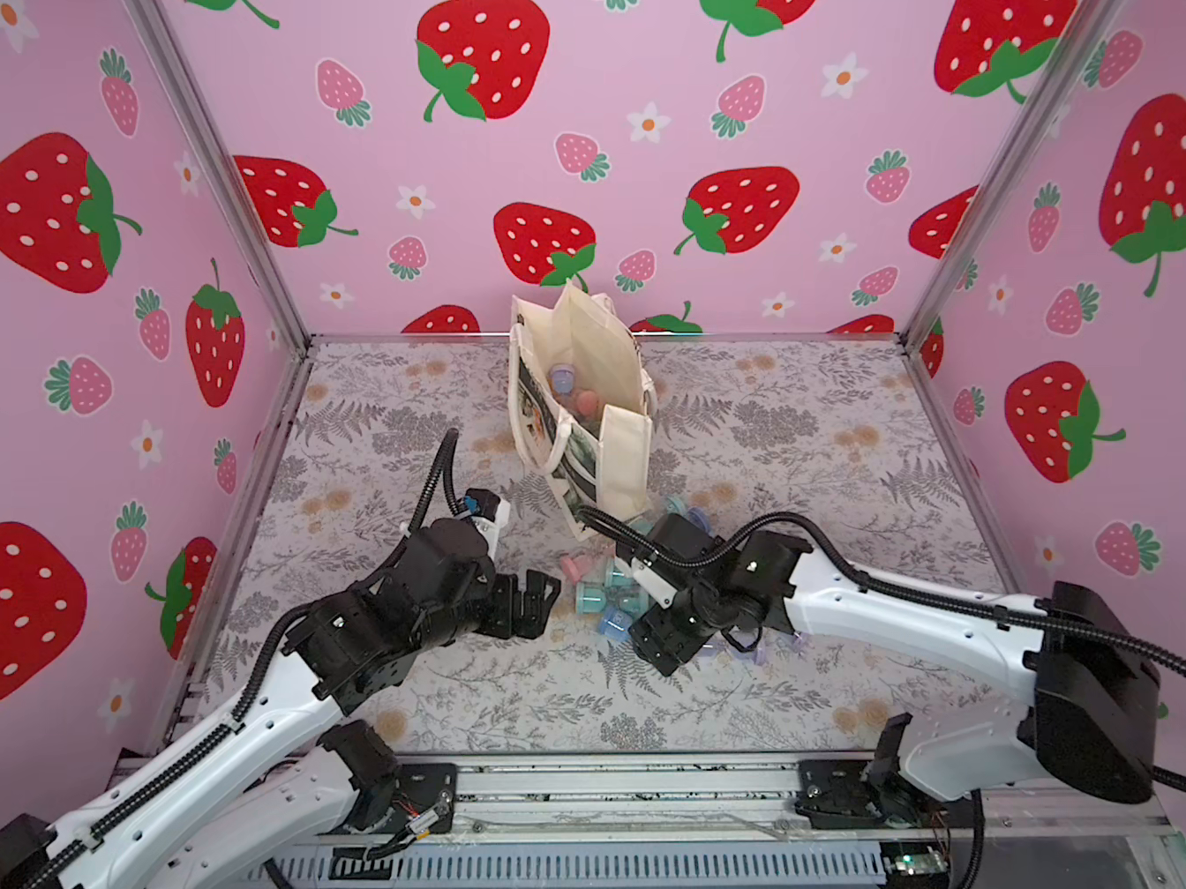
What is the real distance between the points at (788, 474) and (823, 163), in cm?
49.8
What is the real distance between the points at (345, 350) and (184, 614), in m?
0.516
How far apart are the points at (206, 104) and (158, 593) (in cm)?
68.2
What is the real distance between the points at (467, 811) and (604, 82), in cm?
95.9
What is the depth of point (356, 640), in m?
0.517
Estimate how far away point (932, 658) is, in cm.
49.0
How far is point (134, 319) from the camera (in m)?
0.815
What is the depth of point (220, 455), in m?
1.005
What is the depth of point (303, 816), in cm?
58.4
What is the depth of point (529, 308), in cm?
92.0
